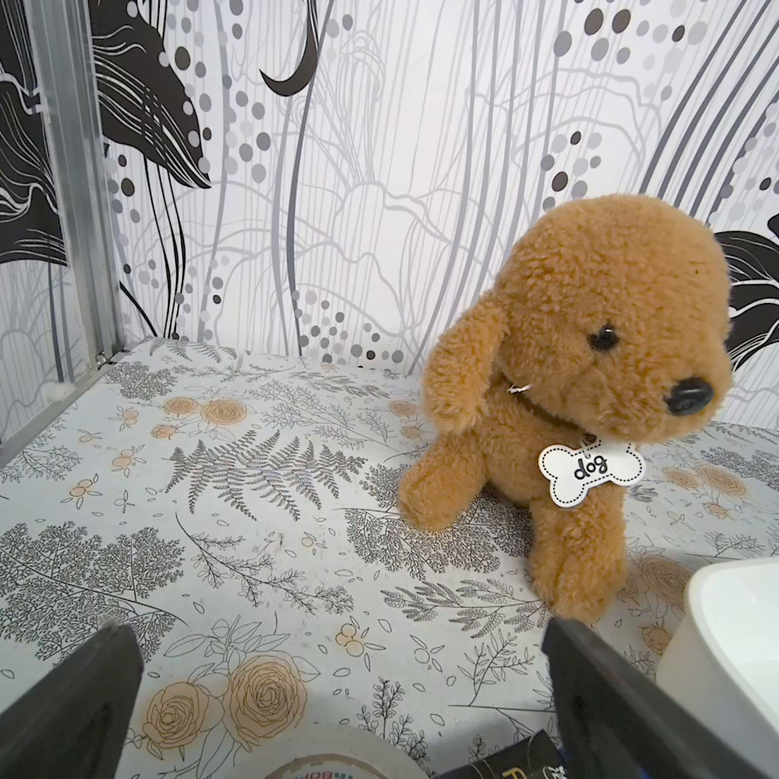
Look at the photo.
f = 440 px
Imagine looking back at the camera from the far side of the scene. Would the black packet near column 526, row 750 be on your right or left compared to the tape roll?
left
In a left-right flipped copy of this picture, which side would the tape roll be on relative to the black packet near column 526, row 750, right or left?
right
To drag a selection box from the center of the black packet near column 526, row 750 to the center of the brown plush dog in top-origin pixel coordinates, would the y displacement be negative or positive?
negative
